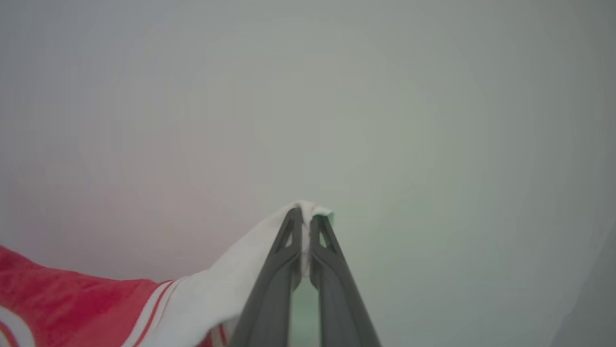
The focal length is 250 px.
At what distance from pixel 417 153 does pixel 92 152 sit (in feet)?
1.01

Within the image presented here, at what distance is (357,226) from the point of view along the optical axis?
0.883 feet

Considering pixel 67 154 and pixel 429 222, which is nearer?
pixel 67 154

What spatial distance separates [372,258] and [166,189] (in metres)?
0.22

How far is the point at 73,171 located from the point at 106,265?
95 mm

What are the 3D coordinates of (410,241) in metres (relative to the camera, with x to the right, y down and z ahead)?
(0.111, 0.073, 0.272)

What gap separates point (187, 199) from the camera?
9.57 inches

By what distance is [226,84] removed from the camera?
0.833ft

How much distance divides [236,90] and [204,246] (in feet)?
0.52

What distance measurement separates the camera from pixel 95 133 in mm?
213

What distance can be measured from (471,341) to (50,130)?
1.597ft

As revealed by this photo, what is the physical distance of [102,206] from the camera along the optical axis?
23.5 cm

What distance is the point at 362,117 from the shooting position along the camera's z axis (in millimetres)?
263

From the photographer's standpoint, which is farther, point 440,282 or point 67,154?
point 440,282

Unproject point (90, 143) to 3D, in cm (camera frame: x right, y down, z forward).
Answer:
(-19.1, -2.6, 21.2)

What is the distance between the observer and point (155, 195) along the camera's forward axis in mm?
240

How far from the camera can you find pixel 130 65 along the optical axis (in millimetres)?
244

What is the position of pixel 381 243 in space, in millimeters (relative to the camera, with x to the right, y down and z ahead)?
(78, 76, 271)

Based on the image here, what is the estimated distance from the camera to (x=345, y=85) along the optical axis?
0.854ft

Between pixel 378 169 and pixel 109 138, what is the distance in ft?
0.84
